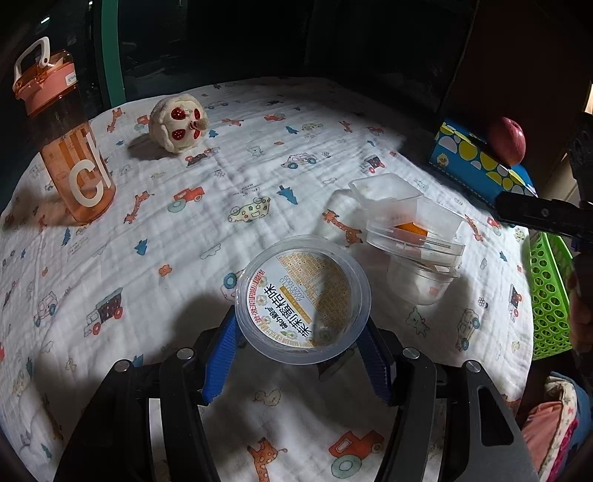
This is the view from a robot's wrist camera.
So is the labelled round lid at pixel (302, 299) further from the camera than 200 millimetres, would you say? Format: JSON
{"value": false}

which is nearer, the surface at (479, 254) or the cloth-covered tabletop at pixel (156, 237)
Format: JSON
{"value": "cloth-covered tabletop at pixel (156, 237)"}

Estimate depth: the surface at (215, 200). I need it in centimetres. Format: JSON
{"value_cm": 23.0}

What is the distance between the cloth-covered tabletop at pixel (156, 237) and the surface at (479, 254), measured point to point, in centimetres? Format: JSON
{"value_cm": 38.1}

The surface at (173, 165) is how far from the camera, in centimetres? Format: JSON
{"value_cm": 26.1}

